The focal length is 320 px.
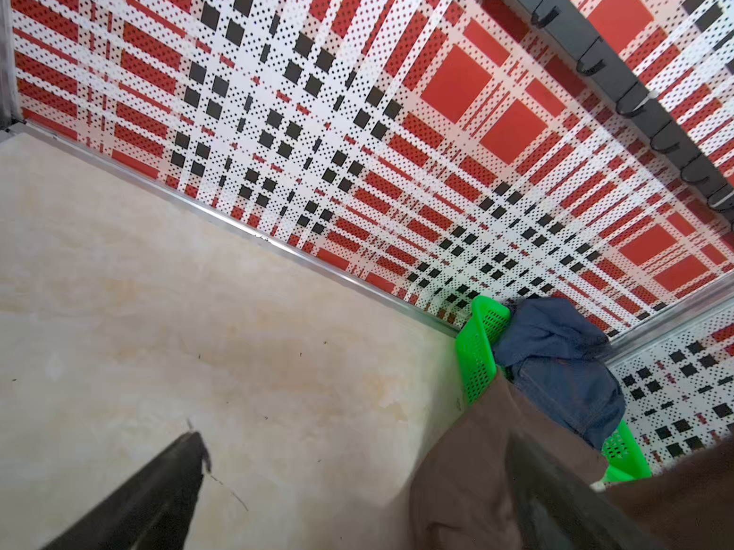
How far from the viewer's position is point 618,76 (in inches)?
15.63

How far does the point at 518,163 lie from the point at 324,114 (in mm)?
314

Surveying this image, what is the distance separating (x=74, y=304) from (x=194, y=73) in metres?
0.311

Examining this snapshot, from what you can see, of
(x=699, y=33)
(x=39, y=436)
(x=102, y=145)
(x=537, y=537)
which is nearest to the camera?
(x=537, y=537)

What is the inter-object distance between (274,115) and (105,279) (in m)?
0.299

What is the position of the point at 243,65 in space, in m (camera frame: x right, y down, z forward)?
(-0.166, -0.263, 0.415)

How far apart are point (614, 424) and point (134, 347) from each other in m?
0.827

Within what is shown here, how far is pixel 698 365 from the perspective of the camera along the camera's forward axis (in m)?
0.677

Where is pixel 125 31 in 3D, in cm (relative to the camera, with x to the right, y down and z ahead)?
(-30.5, -28.8, 38.1)

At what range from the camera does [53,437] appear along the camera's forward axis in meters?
0.250

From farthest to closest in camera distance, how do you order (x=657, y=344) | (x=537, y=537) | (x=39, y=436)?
(x=657, y=344)
(x=39, y=436)
(x=537, y=537)

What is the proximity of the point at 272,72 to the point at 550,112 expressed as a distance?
39.5 centimetres

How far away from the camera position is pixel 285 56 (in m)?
0.410

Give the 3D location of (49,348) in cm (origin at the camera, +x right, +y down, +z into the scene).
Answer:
(-29.6, 6.4, 28.3)

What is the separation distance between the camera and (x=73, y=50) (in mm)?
389

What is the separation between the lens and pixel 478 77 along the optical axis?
434 millimetres

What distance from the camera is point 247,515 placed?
0.969ft

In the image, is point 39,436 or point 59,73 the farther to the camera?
point 59,73

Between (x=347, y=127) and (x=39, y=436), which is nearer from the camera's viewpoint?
(x=39, y=436)

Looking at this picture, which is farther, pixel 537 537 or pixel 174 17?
pixel 174 17

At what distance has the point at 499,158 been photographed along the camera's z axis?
1.678 ft

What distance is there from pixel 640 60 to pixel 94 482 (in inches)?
28.54

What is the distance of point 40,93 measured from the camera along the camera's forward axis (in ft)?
1.368
